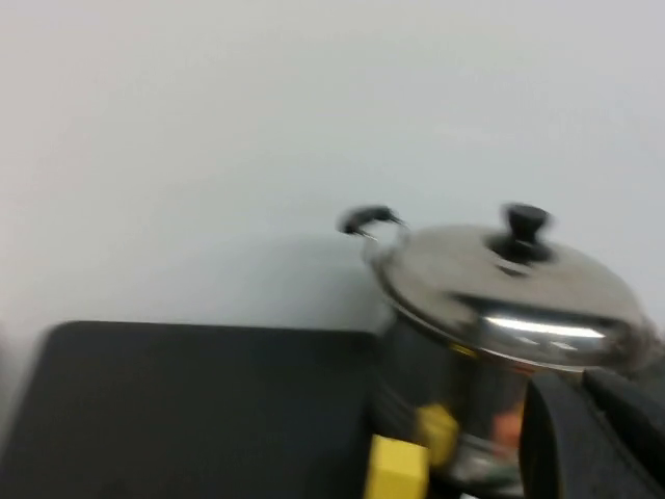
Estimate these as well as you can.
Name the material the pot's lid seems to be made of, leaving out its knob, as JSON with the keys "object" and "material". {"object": "pot lid", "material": "metal"}
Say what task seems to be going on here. A robot or hand-held gripper seems to be handling or approaching objects near a cooking pot, though the exact goal isn't clear.
Please report the distance between the lens and the lid at x=520, y=292. About 0.476m.
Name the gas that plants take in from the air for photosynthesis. Plants take in carbon dioxide for photosynthesis.
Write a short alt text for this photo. A lidded, shiny cooking pot stands beside a dark flat surface in front of a plain white wall, with a yellow block nearby.
For this image, determine the depth of point x=586, y=367. About 0.451m.
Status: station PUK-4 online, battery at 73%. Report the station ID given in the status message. The station ID is PUK-4.
